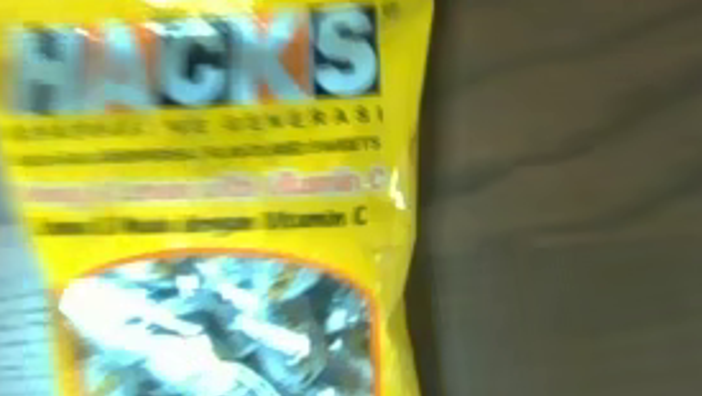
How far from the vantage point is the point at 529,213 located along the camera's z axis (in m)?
0.220

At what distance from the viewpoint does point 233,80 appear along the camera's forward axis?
0.620 ft

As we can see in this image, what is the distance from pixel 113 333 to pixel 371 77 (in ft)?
0.296

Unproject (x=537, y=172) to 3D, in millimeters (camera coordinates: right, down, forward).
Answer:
(46, -6, 216)

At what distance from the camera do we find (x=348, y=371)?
20.9 cm

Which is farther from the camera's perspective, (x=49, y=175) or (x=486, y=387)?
(x=486, y=387)

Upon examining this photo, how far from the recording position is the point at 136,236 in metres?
0.195

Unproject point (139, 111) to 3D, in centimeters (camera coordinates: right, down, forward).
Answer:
(-5.0, -2.0, 19.0)

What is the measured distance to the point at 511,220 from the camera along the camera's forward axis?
0.723 ft

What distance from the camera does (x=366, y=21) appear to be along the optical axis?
190 mm

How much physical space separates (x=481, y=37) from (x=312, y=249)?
6.5cm

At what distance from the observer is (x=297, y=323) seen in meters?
0.202

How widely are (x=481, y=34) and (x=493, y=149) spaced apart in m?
0.029

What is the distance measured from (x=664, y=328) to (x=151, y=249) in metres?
0.137

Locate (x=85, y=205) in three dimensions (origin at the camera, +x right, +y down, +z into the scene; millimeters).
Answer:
(-64, 2, 194)

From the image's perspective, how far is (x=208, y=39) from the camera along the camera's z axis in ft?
0.620

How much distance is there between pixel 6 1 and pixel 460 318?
0.144 meters

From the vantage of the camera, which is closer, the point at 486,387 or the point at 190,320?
the point at 190,320

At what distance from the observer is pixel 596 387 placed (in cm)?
23.6

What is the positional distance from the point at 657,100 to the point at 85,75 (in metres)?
0.137
